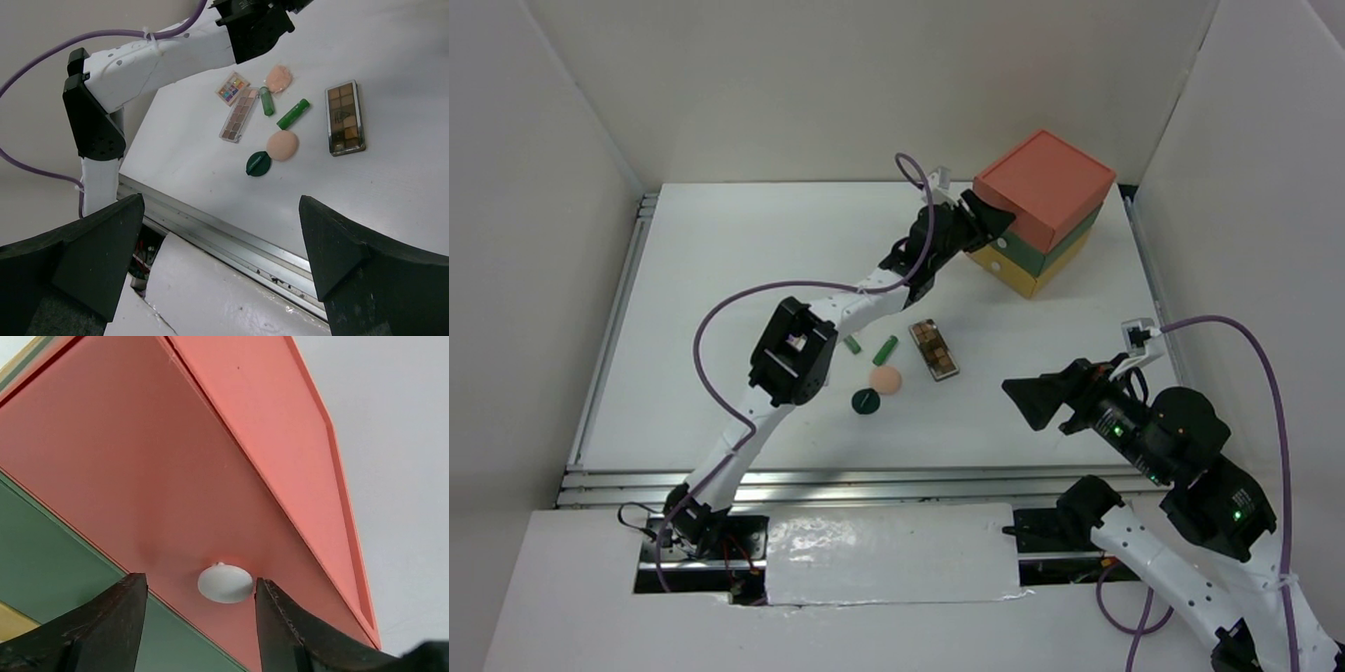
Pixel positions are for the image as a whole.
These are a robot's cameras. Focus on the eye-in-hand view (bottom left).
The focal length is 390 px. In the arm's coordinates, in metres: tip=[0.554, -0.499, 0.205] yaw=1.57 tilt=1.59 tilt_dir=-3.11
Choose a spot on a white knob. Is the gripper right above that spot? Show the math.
White knob: at (225, 583)
Going straight down, the gripper lands at: (198, 585)
Offset right in the picture ≈ 0.004 m
Offset up in the picture ≈ 0.000 m
Picture right, in the arm's axes = (cos(yaw), sin(yaw)) = (cos(1.57), sin(1.57)) = (0.001, 1.000)
Picture up, in the arm's axes = (-sin(yaw), cos(yaw)) = (-1.000, 0.001)
Move = offset right × picture right + offset up × picture up = 0.004 × (0.001, 1.000) + 0.000 × (-1.000, 0.001) = (0.000, 0.004) m
New position = tip + move = (0.554, -0.499) + (0.000, 0.004) = (0.554, -0.495) m
Length of the move = √(0.000² + 0.004²) = 0.004 m
Lined up (within 0.02 m)? 0.004 < 0.02, so yes
